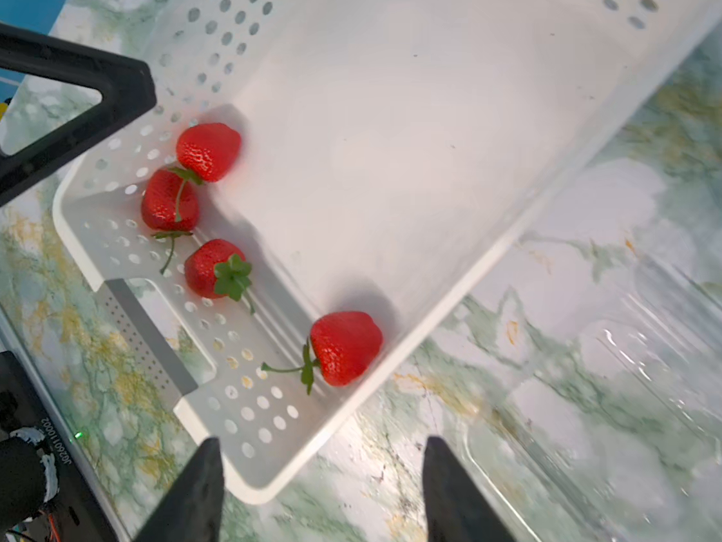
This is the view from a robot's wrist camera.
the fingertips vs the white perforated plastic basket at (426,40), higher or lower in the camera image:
Lower.
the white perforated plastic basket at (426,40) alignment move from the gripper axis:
Right by 7.0 cm, up by 5.9 cm.
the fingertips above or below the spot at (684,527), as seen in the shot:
Above.
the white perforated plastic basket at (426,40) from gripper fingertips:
24.2 cm.
